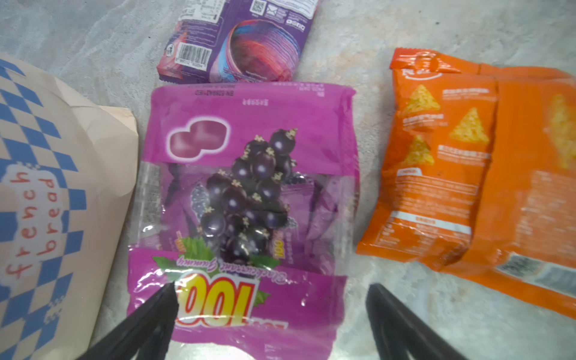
Q1. If you covered the right half of this photo with your hand, would most of the orange packet near column 436, row 161 still be visible?
A1. no

Q2. Compared with the purple multicoloured packet near column 241, row 145, which side edge of the frame is the orange packet near column 436, row 161 closer to, right or left?
A2. right

